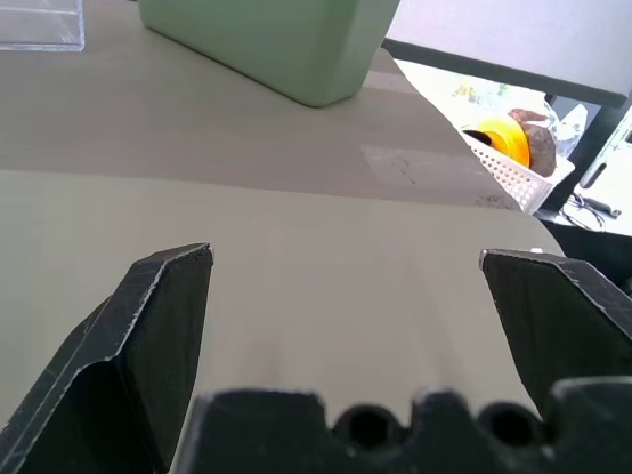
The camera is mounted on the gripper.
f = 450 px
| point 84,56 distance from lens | 327 mm |
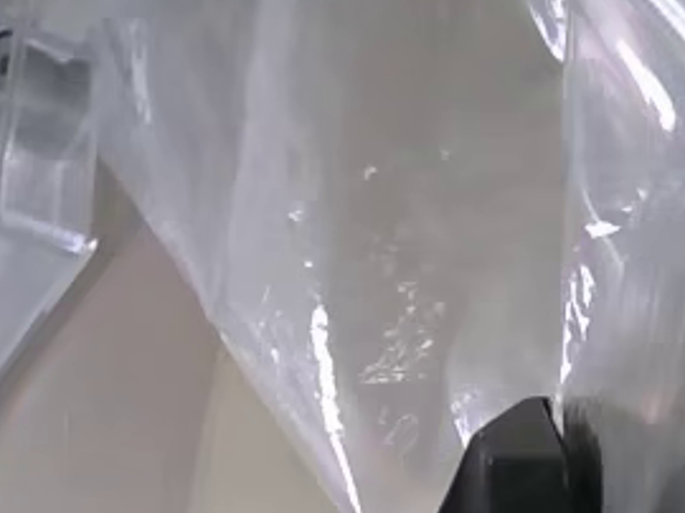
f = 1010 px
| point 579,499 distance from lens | 71 mm |
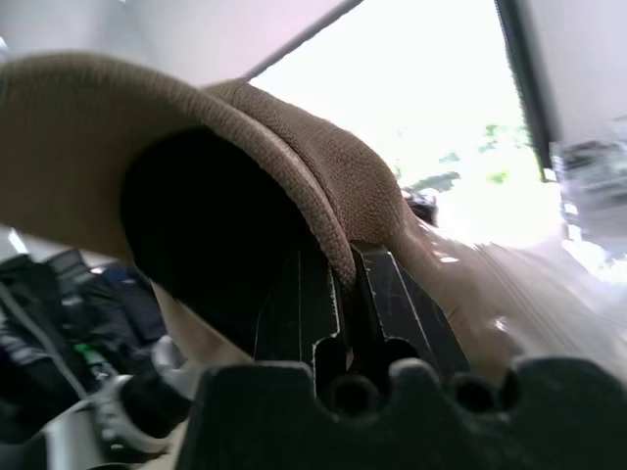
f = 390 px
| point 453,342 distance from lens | 67 mm |
